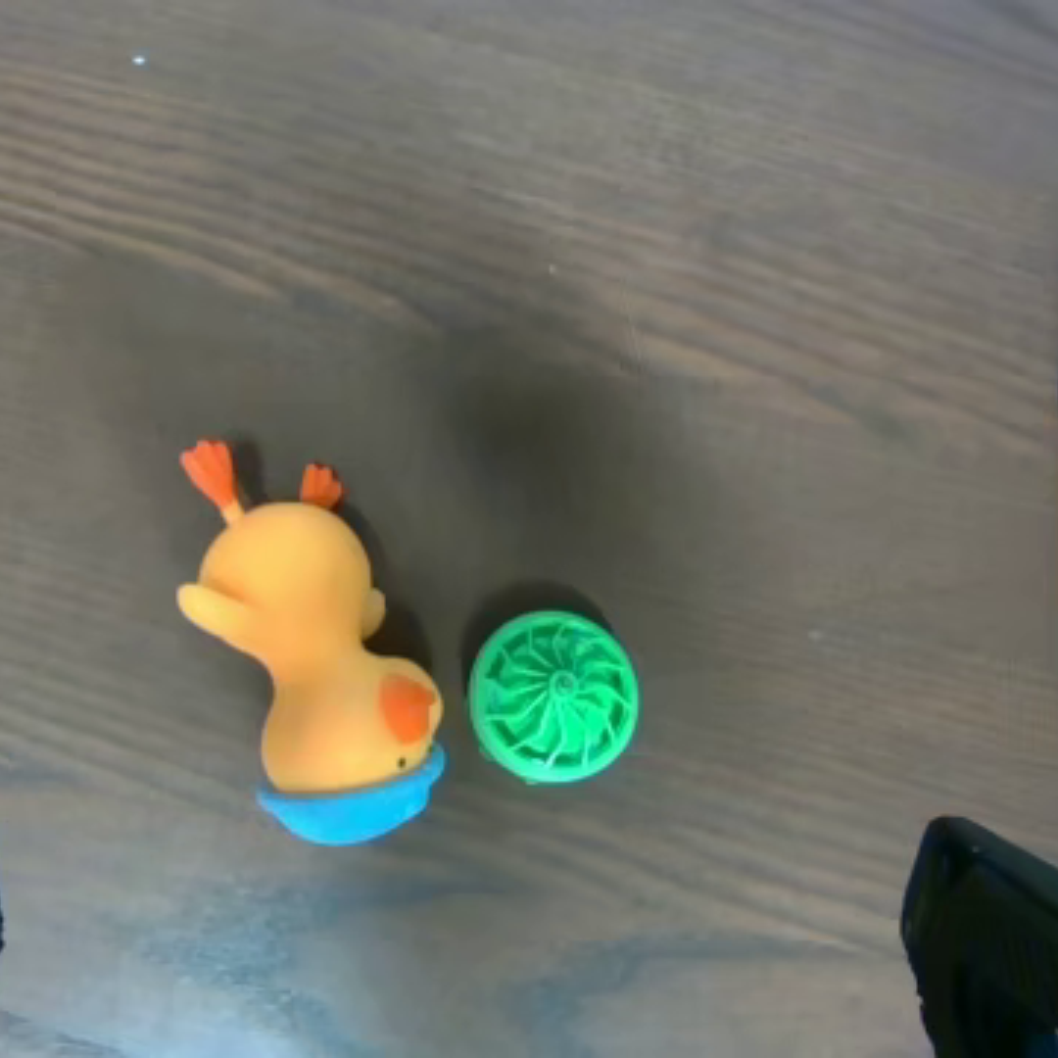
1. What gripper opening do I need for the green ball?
about 5.1cm
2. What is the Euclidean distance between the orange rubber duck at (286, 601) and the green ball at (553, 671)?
about 8.2cm
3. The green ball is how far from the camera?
about 28.7cm
